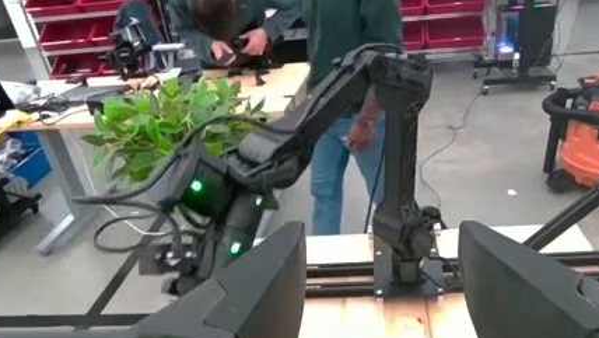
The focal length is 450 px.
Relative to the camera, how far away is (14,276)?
9.216ft

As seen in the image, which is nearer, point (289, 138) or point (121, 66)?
point (289, 138)

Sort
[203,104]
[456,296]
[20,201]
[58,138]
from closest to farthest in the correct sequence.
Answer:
[203,104]
[456,296]
[58,138]
[20,201]

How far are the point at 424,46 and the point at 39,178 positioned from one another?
4.223 meters

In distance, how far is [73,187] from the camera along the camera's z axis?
122.12 inches

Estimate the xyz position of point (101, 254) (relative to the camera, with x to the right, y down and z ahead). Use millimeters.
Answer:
(-1196, 520, 2880)

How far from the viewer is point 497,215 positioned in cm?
261.6

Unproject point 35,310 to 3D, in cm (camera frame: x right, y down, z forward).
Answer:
(-137.4, 74.1, 250.7)

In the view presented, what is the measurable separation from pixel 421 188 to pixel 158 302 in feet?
5.733

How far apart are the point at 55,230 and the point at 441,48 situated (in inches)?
172.98

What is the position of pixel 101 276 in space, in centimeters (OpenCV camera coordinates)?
(-111.1, 61.0, 267.6)

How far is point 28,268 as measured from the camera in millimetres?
2863

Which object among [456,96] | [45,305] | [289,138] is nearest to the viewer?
[289,138]

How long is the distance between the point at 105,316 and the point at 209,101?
2.070 meters

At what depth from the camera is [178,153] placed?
48.4cm

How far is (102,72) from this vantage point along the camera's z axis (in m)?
3.071

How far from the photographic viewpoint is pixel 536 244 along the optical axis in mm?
756

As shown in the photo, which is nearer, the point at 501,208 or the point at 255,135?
the point at 255,135

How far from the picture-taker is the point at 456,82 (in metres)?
4.786

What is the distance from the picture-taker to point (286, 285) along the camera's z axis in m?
0.083

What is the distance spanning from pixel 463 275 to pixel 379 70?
52.9 cm

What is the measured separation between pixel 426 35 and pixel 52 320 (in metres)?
4.663

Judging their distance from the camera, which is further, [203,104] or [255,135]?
[203,104]
